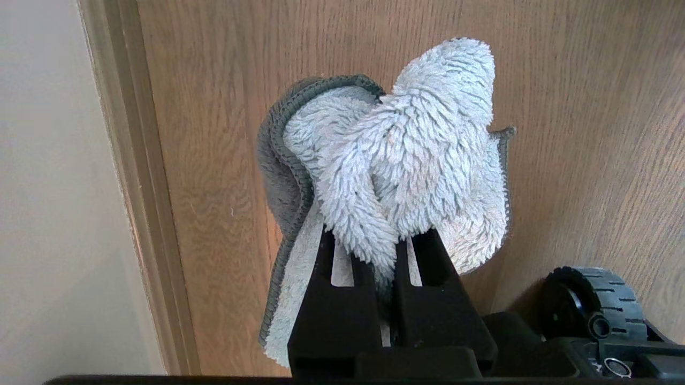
Measure how much further back the point at 307,71 is relative to the point at 278,141. Answer in m. -> Roughly 0.289 m.
Out of the point at 568,19 and the point at 536,294, which is closer in? -> The point at 568,19.
Is the point at 186,287 located more distant from the camera compared to the point at 247,51? Reply YES or NO. -> YES.
Based on this photo, what's the distance between the point at 588,323 and the point at 536,294 in m? -> Roughly 0.171 m.
Find the distance between the point at 588,323 and the camera. Answer in m. -> Roughly 0.383 m.
Can you estimate how far the point at 186,287 is from the point at 568,19 in m? -> Roughly 0.624 m.
